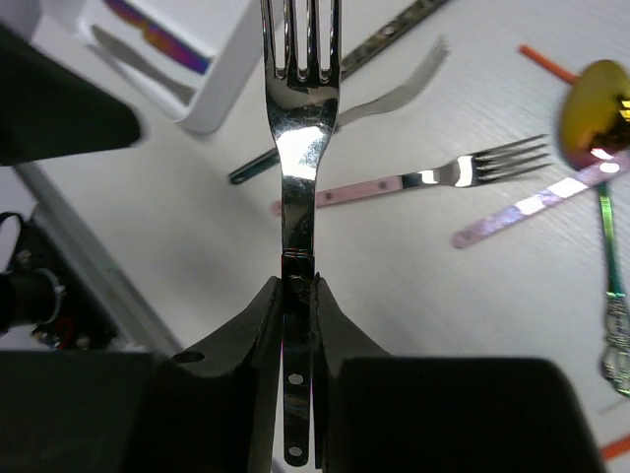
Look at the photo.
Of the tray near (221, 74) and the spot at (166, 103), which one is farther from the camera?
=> the spot at (166, 103)
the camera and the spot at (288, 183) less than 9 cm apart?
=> no
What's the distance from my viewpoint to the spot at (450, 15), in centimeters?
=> around 29 cm
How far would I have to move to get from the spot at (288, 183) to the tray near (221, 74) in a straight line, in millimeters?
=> around 252 mm
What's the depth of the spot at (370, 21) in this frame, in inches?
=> around 12 in
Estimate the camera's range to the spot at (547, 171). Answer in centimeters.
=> around 26 cm
